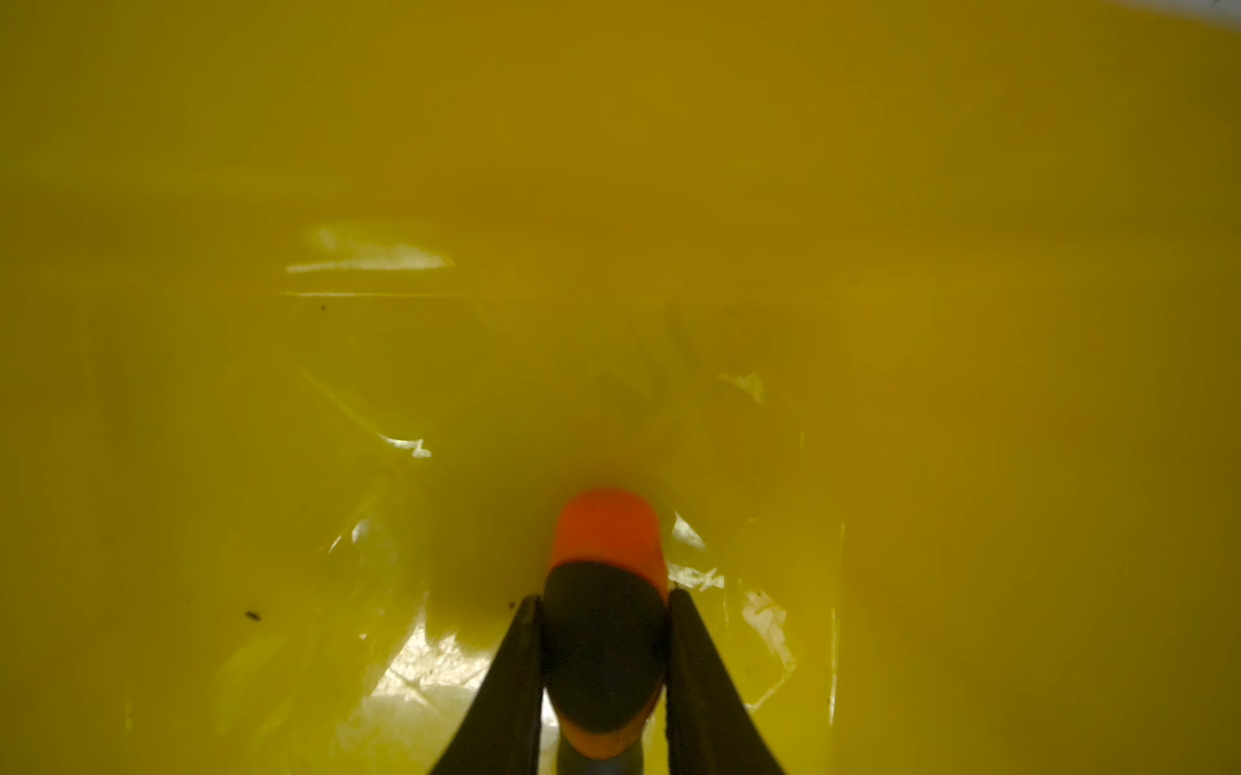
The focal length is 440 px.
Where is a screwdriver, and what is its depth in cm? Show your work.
Location: (608, 537)
Edge pixels: (541, 631), (668, 631)
Size in the image = 668 - 541 = 127 px
True size: about 2.3 cm
Depth = focal length * true size / size in the image = 440 * 2.3 / 127 = 8.0 cm
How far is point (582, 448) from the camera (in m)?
0.097
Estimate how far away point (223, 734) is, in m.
0.093
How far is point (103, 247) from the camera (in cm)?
7.1
